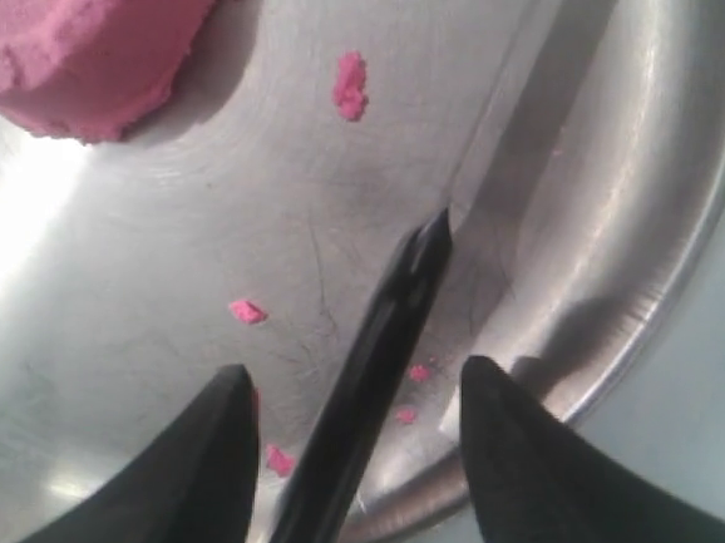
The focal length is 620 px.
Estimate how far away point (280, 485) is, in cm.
14.5
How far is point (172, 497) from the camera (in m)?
0.08
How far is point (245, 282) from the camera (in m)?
0.14
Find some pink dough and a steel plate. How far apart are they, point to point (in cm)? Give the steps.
Pink dough: pixel (350, 99), depth: about 13.8 cm
Steel plate: pixel (573, 124), depth: about 13.3 cm
Offset across the image: about 4.8 cm
Depth offset = 13.8 - 13.3 = 0.5 cm
Total distance = sqrt(offset across the image^2 + depth offset^2) = sqrt(4.8^2 + 0.5^2) = 4.8 cm
